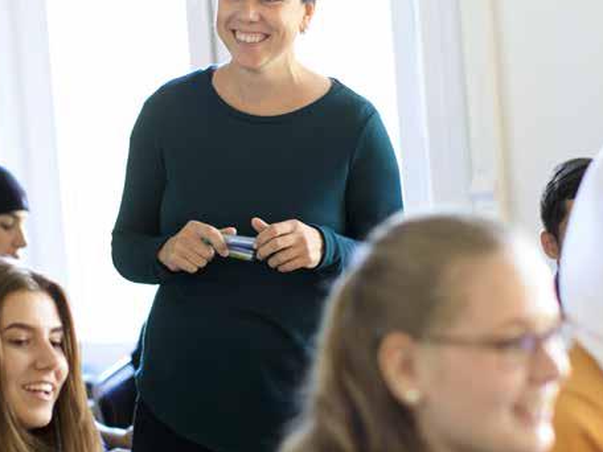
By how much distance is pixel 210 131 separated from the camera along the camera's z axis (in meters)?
2.90

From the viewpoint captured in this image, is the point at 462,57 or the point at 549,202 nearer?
the point at 549,202

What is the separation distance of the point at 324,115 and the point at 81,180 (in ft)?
9.59

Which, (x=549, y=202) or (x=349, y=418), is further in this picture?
(x=549, y=202)

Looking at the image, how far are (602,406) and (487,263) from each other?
1.54 feet

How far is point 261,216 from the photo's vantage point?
2.86 metres

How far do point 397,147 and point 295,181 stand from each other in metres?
2.25

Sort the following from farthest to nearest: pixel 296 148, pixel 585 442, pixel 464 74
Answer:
1. pixel 464 74
2. pixel 296 148
3. pixel 585 442

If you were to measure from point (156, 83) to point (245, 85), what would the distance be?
8.64ft

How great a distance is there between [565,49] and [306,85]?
192 cm

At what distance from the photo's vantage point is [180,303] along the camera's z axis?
2854 millimetres

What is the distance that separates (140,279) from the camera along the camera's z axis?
2.91 meters

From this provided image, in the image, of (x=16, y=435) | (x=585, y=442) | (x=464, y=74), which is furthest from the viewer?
(x=464, y=74)

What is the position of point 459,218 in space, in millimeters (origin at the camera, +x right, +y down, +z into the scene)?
(168, -8, 1564)

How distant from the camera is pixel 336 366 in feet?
5.07

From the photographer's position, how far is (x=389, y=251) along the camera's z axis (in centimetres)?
154

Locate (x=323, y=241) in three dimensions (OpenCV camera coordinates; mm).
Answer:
(41, 29, 2769)

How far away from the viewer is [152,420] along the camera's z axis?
9.21ft

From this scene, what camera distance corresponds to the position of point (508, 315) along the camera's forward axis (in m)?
1.52

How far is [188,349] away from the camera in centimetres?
282

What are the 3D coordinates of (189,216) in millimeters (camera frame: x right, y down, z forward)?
(-220, -19, 2903)

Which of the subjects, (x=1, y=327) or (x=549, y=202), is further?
(x=549, y=202)

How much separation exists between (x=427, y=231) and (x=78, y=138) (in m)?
4.26
